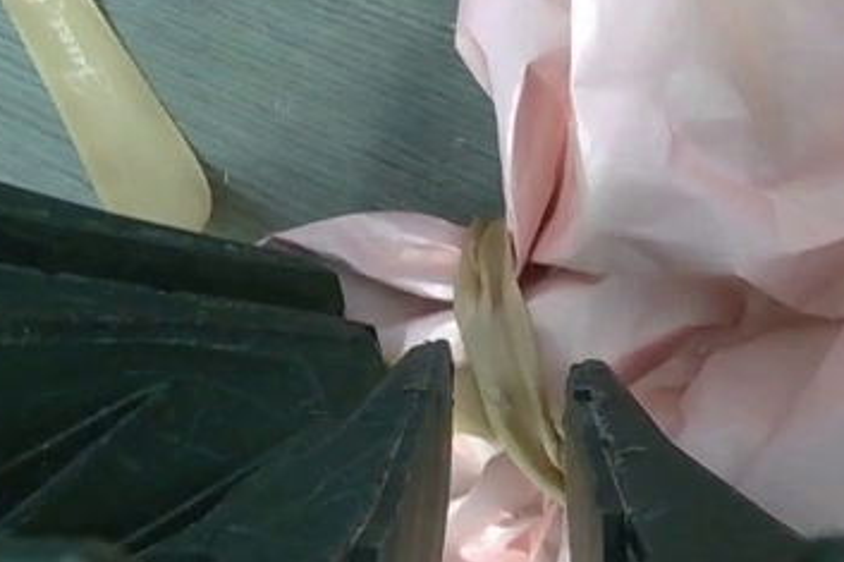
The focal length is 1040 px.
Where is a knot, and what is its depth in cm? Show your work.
Pixel: (508, 410)
Edges: (495, 222), (510, 456)
Size in the image = sqrt((510 - 495)^2 + (456 - 222)^2) = 234 px
Physical size ≈ 3.6 cm
Depth = focal length * physical size / size in the image = 1040 * 3.6 / 234 = 16.0 cm
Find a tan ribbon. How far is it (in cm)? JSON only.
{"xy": [142, 166], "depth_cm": 25.0}
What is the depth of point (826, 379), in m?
0.133
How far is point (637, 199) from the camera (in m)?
0.140
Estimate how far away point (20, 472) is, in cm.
13.2
